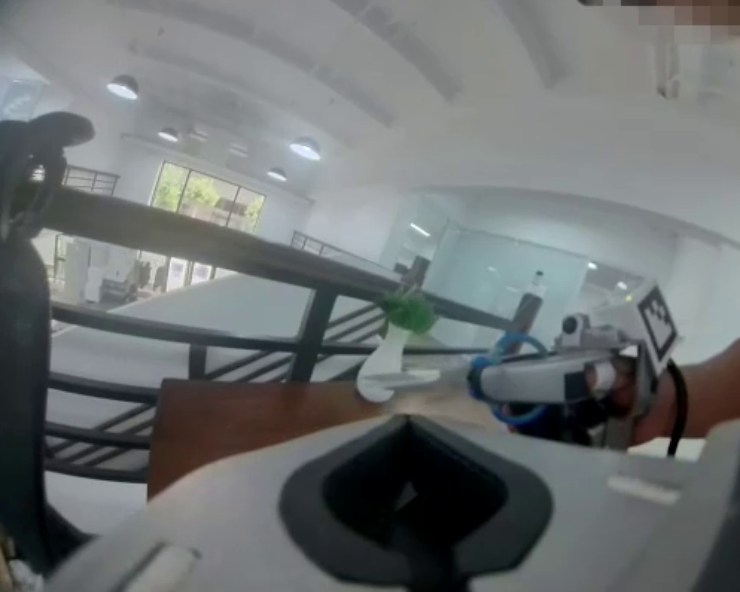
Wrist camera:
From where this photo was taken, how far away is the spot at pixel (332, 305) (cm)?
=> about 56.9 cm
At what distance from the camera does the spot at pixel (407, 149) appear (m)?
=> about 3.199 m
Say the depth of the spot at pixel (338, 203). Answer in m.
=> about 5.031 m
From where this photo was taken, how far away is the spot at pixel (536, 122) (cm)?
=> about 157.1 cm
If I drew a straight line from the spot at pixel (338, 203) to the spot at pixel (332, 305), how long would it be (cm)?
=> about 500.5 cm
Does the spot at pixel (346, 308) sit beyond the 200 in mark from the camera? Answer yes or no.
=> no
